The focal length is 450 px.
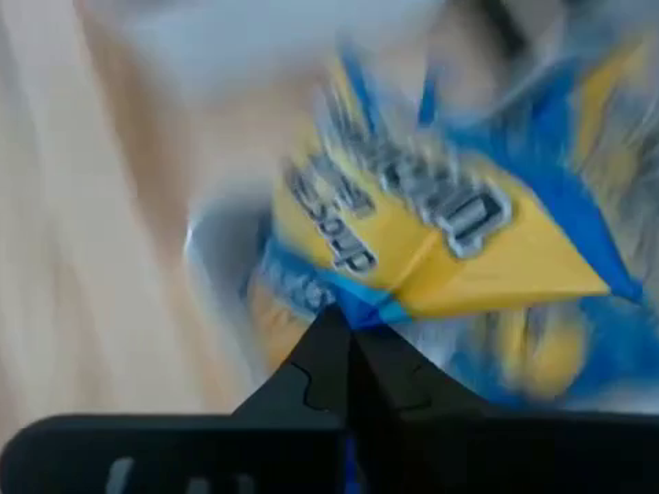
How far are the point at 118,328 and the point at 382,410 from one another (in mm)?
204

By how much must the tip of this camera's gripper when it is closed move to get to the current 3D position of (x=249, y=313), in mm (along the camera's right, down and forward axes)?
(-46, 17, 126)

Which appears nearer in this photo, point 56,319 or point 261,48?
point 56,319

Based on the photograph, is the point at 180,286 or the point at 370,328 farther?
the point at 180,286

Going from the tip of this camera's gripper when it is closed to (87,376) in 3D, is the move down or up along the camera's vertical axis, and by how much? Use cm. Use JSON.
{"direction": "down", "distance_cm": 5.0}

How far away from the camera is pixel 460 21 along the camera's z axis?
0.27m

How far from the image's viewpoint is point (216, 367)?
230 mm

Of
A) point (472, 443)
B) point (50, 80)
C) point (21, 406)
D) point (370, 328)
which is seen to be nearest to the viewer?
point (472, 443)

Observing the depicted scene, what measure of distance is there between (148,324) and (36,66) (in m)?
0.17

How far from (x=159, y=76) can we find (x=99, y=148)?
5.6 cm

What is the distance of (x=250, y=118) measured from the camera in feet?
0.84

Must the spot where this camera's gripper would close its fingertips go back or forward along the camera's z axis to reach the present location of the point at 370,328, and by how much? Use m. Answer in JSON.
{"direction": "back", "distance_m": 0.019}

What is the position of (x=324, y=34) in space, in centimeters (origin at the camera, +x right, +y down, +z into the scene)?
(-0.3, -12.6, 26.5)

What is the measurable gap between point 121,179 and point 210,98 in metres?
0.07

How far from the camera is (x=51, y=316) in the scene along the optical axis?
0.751 ft

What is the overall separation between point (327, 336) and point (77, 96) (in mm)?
249

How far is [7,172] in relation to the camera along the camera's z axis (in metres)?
0.24

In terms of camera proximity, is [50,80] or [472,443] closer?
[472,443]

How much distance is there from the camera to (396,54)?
0.880 ft

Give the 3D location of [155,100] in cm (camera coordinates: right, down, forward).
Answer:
(-10.3, -8.6, 25.5)

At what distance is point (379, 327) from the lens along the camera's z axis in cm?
9.1

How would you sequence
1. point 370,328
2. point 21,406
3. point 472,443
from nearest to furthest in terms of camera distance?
point 472,443 < point 370,328 < point 21,406

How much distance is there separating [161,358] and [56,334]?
2.32 inches

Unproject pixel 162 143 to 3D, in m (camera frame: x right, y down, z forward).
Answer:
(-0.097, -0.060, 0.251)

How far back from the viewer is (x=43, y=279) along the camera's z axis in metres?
0.23

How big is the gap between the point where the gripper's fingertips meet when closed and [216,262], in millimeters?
146

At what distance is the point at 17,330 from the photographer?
0.23 metres
